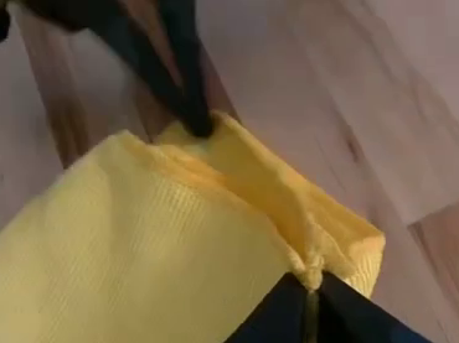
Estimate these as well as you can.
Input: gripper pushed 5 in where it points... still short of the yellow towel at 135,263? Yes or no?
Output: No.
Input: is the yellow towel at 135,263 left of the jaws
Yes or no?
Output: Yes.
